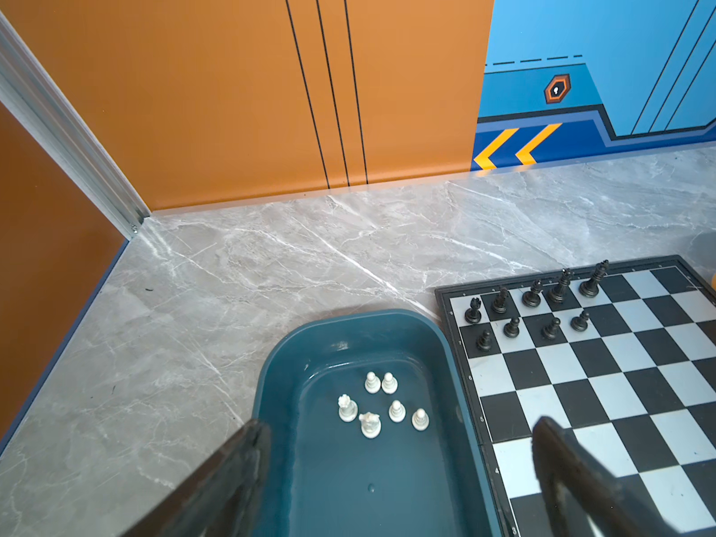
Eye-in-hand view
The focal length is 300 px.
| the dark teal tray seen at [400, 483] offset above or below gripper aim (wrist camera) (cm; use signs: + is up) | -18.1 |
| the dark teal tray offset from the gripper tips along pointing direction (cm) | 8.7 |
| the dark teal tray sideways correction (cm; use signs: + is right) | 0.2 |
